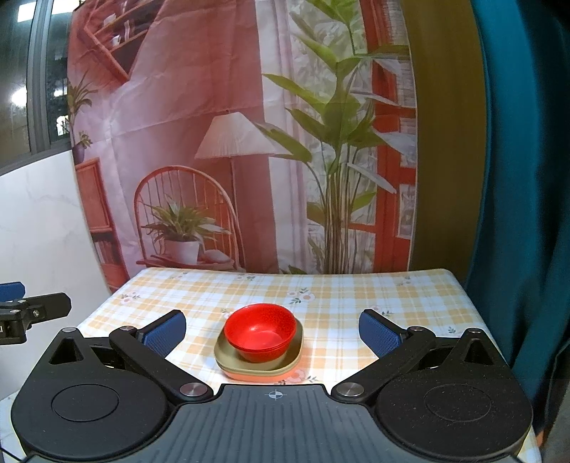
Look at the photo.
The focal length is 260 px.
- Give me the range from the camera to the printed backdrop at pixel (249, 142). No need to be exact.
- 0.67 m from the camera.
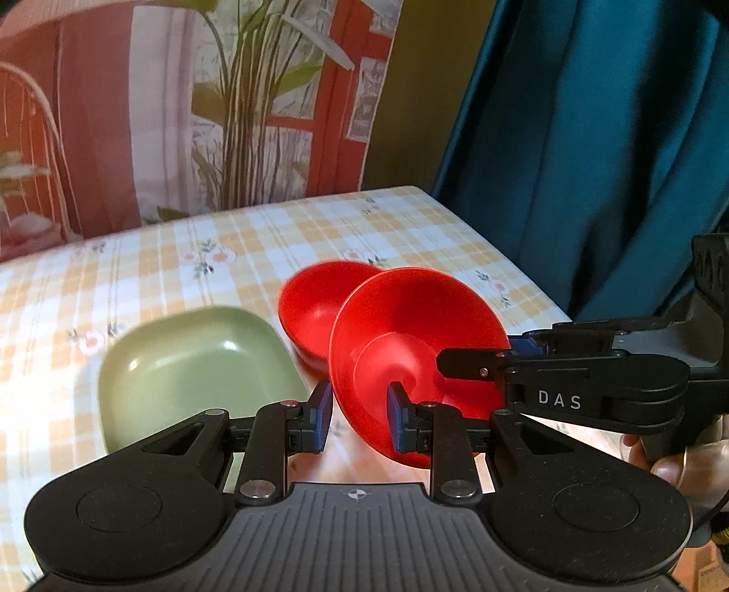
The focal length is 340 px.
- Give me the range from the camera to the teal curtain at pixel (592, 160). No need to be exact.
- 0.32 m from the camera.
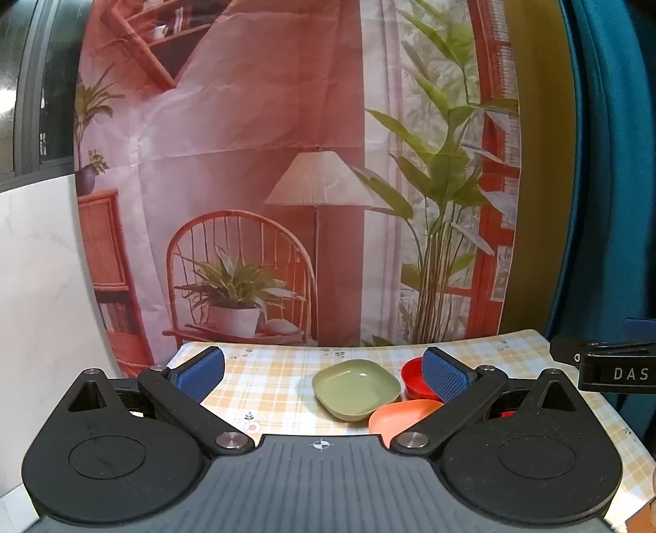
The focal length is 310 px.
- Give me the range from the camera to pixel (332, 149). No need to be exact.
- 0.63 m from the camera.
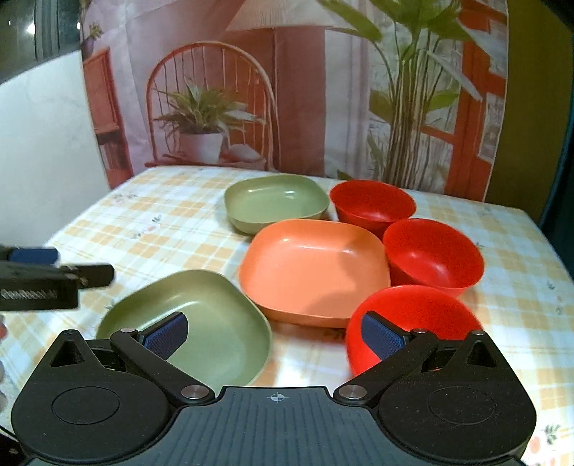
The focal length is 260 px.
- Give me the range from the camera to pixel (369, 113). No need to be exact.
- 0.48 m from the camera.
